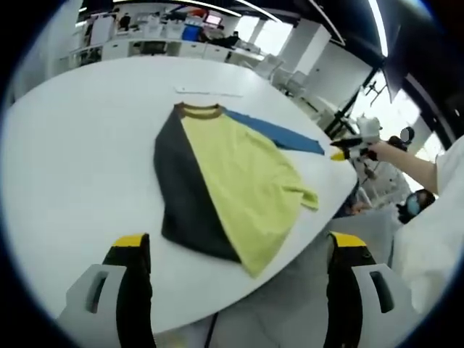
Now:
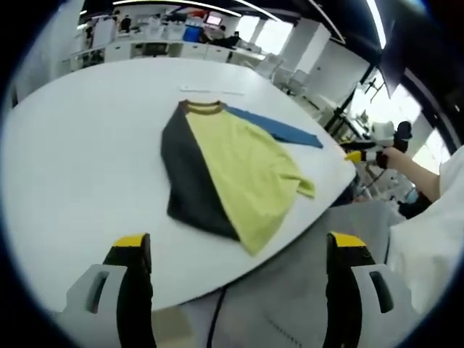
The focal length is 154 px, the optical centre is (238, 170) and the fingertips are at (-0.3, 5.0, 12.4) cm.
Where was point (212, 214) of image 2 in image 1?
[209, 234]
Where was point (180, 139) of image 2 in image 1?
[175, 148]
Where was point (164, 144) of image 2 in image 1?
[157, 154]
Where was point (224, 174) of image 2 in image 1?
[222, 188]
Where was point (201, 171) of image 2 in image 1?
[198, 185]
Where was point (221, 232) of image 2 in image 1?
[220, 255]
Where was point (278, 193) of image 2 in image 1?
[280, 207]
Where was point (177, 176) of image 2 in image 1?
[171, 191]
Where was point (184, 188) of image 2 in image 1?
[179, 205]
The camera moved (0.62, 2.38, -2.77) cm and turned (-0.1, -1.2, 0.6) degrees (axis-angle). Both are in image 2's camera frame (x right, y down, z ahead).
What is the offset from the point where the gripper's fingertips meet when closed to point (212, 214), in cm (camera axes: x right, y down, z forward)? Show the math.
Match in image 1: (209, 234)
Lens distortion: too large to triangulate
Estimated depth ≈ 23.4 cm
Right of the camera ≈ -4.2 cm
Down from the camera ≈ 6.9 cm
Offset = (right, down, depth) − fingertips = (-4.2, 6.9, 23.4) − (-0.3, 5.0, 12.4) = (-3.9, 1.9, 11.0) cm
Between the fingers? no
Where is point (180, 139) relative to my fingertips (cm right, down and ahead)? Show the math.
Match in image 1: (175, 148)
Lens distortion: small
With the camera's turn undone = (175, 148) rotated by (0.1, 1.2, -0.6) degrees = (178, 149)
Shift in y = 149 − 139 = 10 px
Pixels from centre = 149 − 170 = -21 px
Depth = (focal length × move down − pixels from centre × move ahead) ÷ shift = (154 × 2.38 − (-21) × (-2.77)) ÷ 10 = (366.52 − 58.17) ÷ 10 = 308.35 ÷ 10 = 30.8 cm
Right of the camera ≈ -12.3 cm
Down from the camera ≈ -6.7 cm
Offset = (right, down, depth) − fingertips = (-12.3, -6.7, 30.8) − (-0.3, 5.0, 12.4) = (-12.0, -11.7, 18.4) cm
Between the fingers? no
